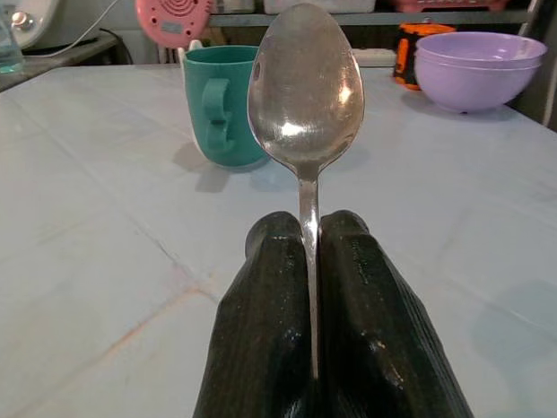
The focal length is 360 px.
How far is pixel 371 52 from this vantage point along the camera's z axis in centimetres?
65.5

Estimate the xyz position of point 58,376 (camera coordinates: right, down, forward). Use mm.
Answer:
(-99, 75, 164)

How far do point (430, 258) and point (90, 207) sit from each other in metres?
0.248

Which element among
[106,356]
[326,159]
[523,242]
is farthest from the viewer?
[523,242]

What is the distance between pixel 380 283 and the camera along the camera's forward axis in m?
0.064

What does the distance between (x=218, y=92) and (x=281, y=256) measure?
21.5 cm

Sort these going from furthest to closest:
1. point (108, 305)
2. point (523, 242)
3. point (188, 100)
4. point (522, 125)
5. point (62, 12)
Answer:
point (62, 12) → point (522, 125) → point (188, 100) → point (523, 242) → point (108, 305)

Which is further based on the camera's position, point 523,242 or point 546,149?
point 546,149

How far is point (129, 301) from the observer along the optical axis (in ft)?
0.655

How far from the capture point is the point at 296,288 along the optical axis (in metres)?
0.065

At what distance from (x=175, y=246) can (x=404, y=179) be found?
200 mm

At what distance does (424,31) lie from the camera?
50.4 centimetres

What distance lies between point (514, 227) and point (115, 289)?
27.1cm

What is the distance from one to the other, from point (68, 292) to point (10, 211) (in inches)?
4.67

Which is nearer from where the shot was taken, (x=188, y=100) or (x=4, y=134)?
(x=188, y=100)

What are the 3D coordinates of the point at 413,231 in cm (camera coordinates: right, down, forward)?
(9.5, 1.6, 25.5)

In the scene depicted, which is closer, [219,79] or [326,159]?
[326,159]

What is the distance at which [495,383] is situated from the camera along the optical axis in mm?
164

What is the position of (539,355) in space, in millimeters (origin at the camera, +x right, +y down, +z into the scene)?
(127, 71, 176)

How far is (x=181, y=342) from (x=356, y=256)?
0.137 metres

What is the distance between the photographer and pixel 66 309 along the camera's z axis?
0.640 ft

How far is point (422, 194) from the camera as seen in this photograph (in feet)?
0.970

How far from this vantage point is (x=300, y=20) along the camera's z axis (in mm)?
124
